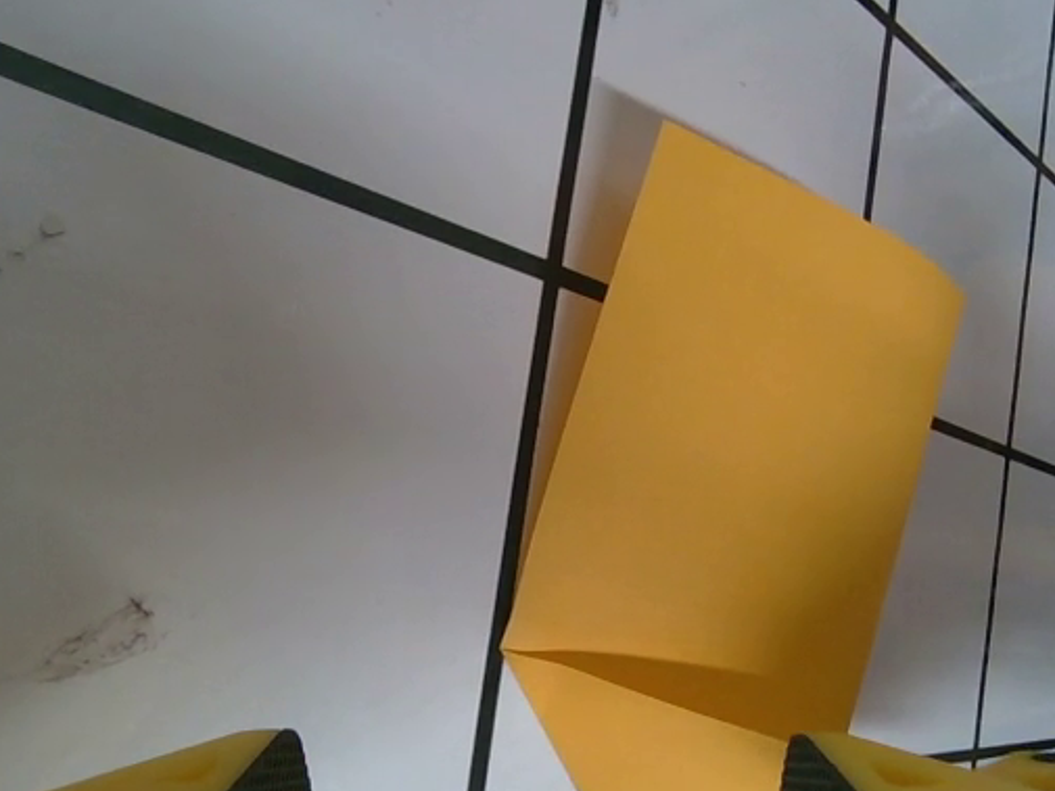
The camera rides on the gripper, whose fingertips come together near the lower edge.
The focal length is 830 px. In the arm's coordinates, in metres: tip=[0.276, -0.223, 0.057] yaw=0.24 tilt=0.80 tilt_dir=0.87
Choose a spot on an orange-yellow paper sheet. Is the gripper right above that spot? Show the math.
Orange-yellow paper sheet: pixel (719, 524)
Spot straight below the gripper: (348, 677)
Offset right in the image ≈ 0.086 m
Offset up in the image ≈ 0.019 m
Image right, in the arm's axes = (cos(yaw), sin(yaw)) = (cos(0.24), sin(0.24)) = (0.971, 0.238)
Image up, in the arm's axes = (-sin(yaw), cos(yaw)) = (-0.238, 0.971)
Move = offset right × image right + offset up × image up = 0.086 × (0.971, 0.238) + 0.019 × (-0.238, 0.971) = (0.079, 0.039) m
Goal = tip + move = (0.276, -0.223) + (0.079, 0.039) = (0.355, -0.184) m
Length of the move = √(0.079² + 0.039²) = 0.088 m
Lined up (within 0.02 m)? 0.088 ≥ 0.02, so no
